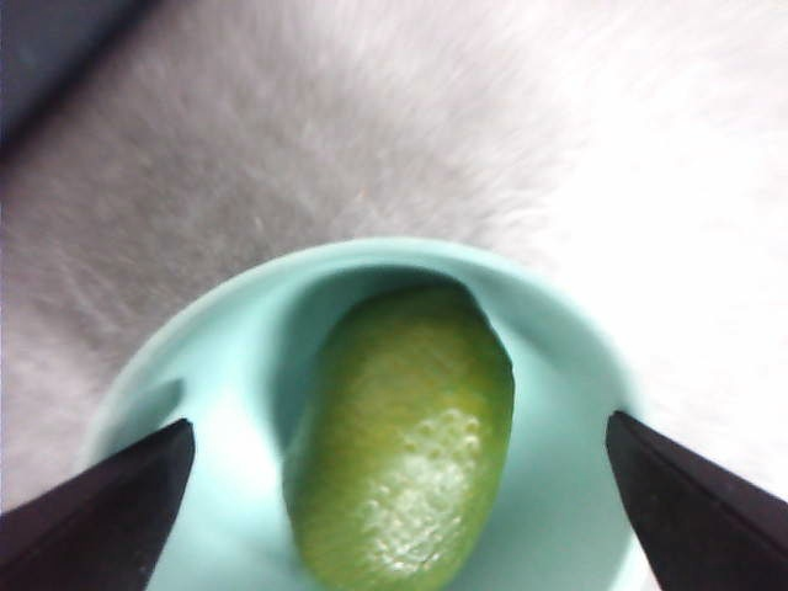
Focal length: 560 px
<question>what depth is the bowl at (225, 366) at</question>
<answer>156 millimetres or so.</answer>
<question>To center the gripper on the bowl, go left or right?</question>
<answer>Going by the photo, left.</answer>
